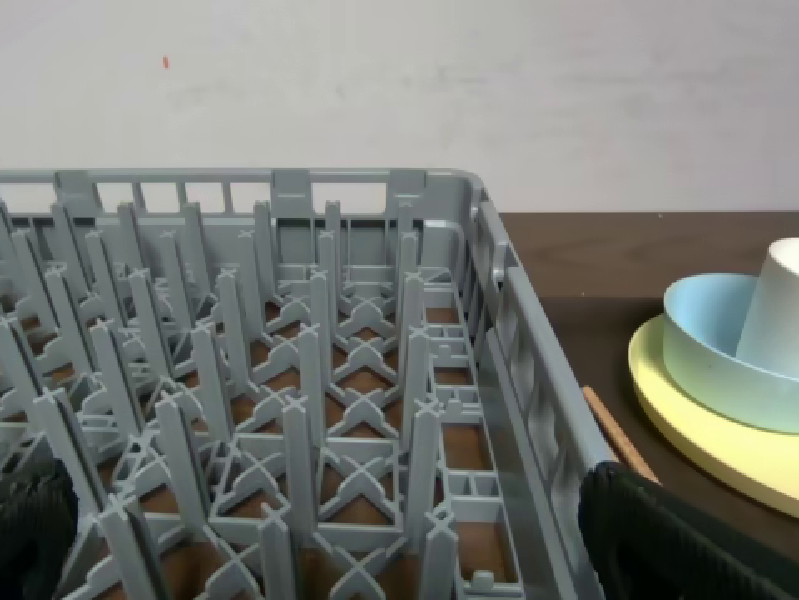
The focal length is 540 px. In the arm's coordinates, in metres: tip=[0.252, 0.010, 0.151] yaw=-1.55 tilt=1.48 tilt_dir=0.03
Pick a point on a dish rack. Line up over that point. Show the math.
Dish rack: at (278, 367)
Where the gripper would land: below the image
Offset right in the image ≈ -0.034 m
Offset up in the image ≈ 0.231 m
Image right, in the arm's axes = (cos(yaw), sin(yaw)) = (cos(-1.55), sin(-1.55)) = (0.021, -1.000)
Image up, in the arm's axes = (-sin(yaw), cos(yaw)) = (1.000, 0.021)
Move = offset right × image right + offset up × image up = -0.034 × (0.021, -1.000) + 0.231 × (1.000, 0.021) = (0.230, 0.039) m
Target = tip + move = (0.252, 0.010) + (0.230, 0.039) = (0.482, 0.049) m
Distance to move = √(0.230² + 0.039²) = 0.233 m
Already lined up (within 0.02 m)? 0.233 ≥ 0.02, so no
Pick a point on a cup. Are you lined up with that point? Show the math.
Cup: at (793, 344)
Where the gripper would land: below the image
Offset right in the image ≈ 0.262 m
Offset up in the image ≈ 0.182 m
Image right, in the arm's axes = (cos(yaw), sin(yaw)) = (cos(-1.55), sin(-1.55)) = (0.021, -1.000)
Image up, in the arm's axes = (-sin(yaw), cos(yaw)) = (1.000, 0.021)
Move = offset right × image right + offset up × image up = 0.262 × (0.021, -1.000) + 0.182 × (1.000, 0.021) = (0.188, -0.258) m
Target = tip + move = (0.252, 0.010) + (0.188, -0.258) = (0.440, -0.248) m
Distance to move = √(0.188² + (-0.258)²) = 0.319 m
Lined up (within 0.02 m)? 0.319 ≥ 0.02, so no
